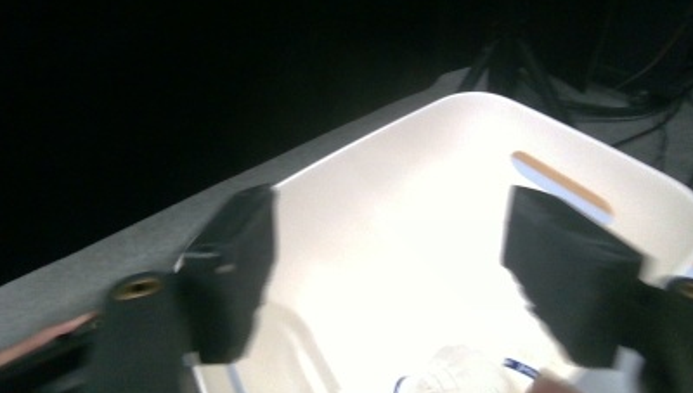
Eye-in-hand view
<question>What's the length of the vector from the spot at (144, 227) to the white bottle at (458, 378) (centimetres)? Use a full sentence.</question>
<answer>Between the spot at (144, 227) and the white bottle at (458, 378), the distance is 124.3 centimetres.</answer>
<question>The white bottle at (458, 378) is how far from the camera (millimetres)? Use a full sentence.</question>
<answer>The z-distance from the camera to the white bottle at (458, 378) is 286 millimetres.</answer>
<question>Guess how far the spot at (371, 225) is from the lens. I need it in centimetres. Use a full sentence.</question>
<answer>The camera is separated from the spot at (371, 225) by 33.1 centimetres.</answer>
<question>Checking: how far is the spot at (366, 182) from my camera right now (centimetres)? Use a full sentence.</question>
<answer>In camera coordinates, the spot at (366, 182) has a depth of 30.0 centimetres.</answer>
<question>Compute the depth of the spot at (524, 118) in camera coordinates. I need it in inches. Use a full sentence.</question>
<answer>Seen from the camera, the spot at (524, 118) lies at a depth of 10.6 inches.</answer>
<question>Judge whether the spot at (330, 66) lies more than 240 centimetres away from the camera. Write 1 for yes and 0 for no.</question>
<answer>0</answer>
